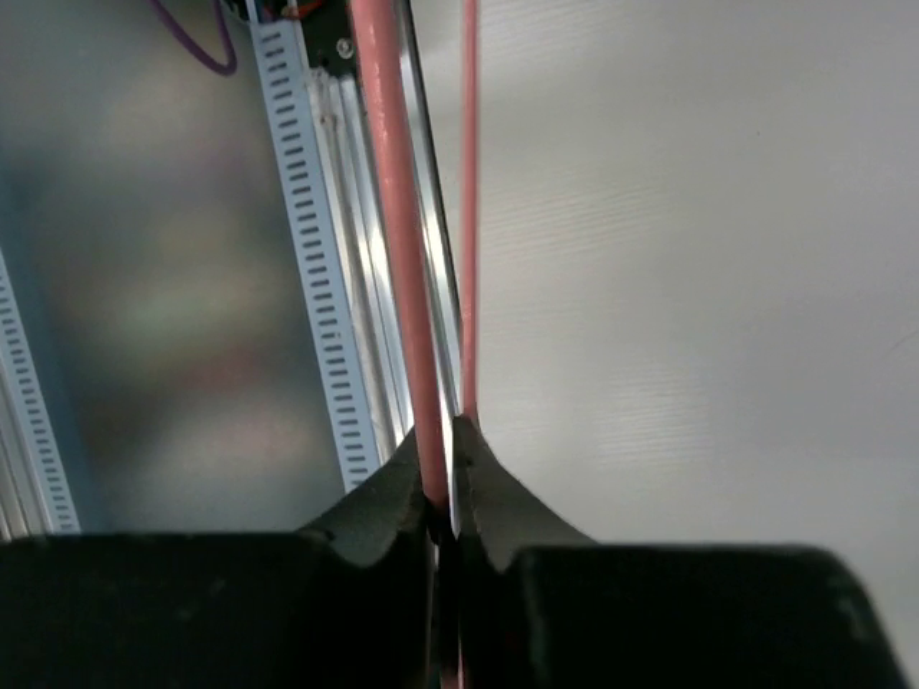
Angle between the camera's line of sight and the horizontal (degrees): 70 deg
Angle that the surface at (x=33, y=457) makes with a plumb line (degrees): 90 deg
